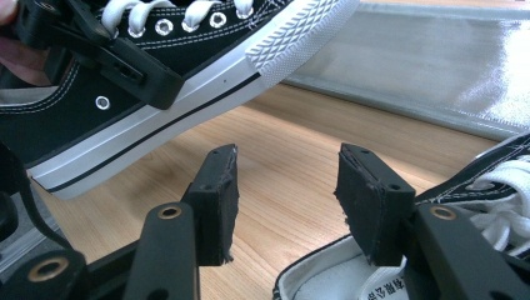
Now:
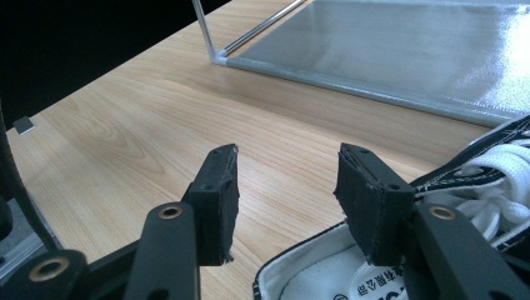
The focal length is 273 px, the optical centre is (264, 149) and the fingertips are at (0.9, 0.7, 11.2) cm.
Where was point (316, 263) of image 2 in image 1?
[327, 269]
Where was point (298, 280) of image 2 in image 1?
[309, 286]
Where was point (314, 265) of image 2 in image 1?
[324, 272]
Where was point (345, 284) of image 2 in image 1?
[355, 291]
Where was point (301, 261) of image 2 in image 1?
[314, 268]
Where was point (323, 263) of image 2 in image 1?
[333, 269]
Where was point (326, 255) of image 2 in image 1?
[337, 262]
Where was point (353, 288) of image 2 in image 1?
[364, 295]
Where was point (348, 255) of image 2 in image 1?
[357, 263]
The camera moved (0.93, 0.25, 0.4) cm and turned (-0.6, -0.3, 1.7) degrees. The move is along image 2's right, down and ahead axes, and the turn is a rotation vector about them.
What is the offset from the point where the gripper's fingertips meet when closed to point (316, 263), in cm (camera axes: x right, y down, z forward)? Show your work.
In image 1: (327, 269)
Lens distortion: small
Without the rotation = (327, 269) rotated by (0.6, 0.3, -1.7) degrees = (332, 264)
Disparity in x = 332 - 316 = 16 px
Pixels from centre = 332 - 264 = 68 px
Depth = (focal length · move right - pixels from centre · move ahead) / disparity = (273 · 0.93 - 68 · 0.4) / 16 = (253.89 - 27.2) / 16 = 226.69 / 16 = 14.2 cm
Right of the camera = (x - centre x) · depth / focal length = (316 - 264) · 14.2 / 273 = 2.7 cm
Down from the camera = (y - centre y) · depth / focal length = (263 - 149) · 14.2 / 273 = 5.9 cm
From the fingertips = (right, down, depth) - fingertips = (2.7, 5.9, 14.2) - (0.9, 0.7, 11.2) = (1.8, 5.2, 3.0) cm
Would the fingertips close on that exact spot? no
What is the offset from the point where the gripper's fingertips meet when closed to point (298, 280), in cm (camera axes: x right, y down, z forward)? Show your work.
In image 1: (309, 286)
Lens distortion: small
Without the rotation = (309, 286) rotated by (0.6, 0.3, -1.7) degrees = (314, 281)
Disparity in x = 314 - 298 = 16 px
Pixels from centre = 314 - 264 = 50 px
Depth = (focal length · move right - pixels from centre · move ahead) / disparity = (273 · 0.93 - 50 · 0.4) / 16 = (253.89 - 20) / 16 = 233.89 / 16 = 14.6 cm
Right of the camera = (x - centre x) · depth / focal length = (298 - 264) · 14.6 / 273 = 1.8 cm
Down from the camera = (y - centre y) · depth / focal length = (280 - 149) · 14.6 / 273 = 7.0 cm
From the fingertips = (right, down, depth) - fingertips = (1.8, 7.0, 14.6) - (0.9, 0.7, 11.2) = (0.9, 6.3, 3.4) cm
Would the fingertips close on that exact spot? no
